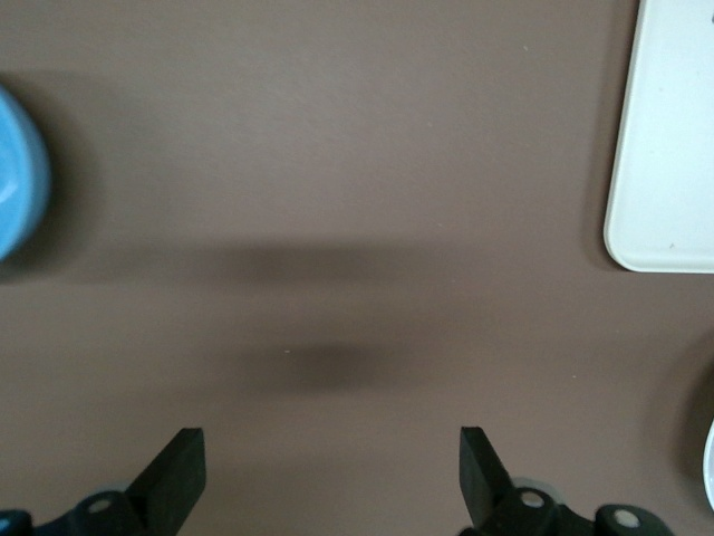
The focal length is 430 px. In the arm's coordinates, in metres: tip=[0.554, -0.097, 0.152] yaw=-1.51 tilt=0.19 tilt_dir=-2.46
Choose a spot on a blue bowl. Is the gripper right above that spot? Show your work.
Blue bowl: pixel (23, 153)
Spot straight below the gripper: (322, 308)
Gap right in the picture ≈ -0.154 m
Gap up in the picture ≈ 0.111 m
Picture right, in the arm's axes = (cos(yaw), sin(yaw)) = (cos(-1.51), sin(-1.51)) = (0.061, -0.998)
Picture up, in the arm's axes = (-sin(yaw), cos(yaw)) = (0.998, 0.061)
Move = gap right × picture right + gap up × picture up = -0.154 × (0.061, -0.998) + 0.111 × (0.998, 0.061) = (0.101, 0.160) m
Goal = tip + move = (0.554, -0.097) + (0.101, 0.160) = (0.655, 0.063) m
Length of the move = √(0.101² + 0.160²) = 0.189 m
Lined up (within 0.02 m)? 0.189 ≥ 0.02, so no
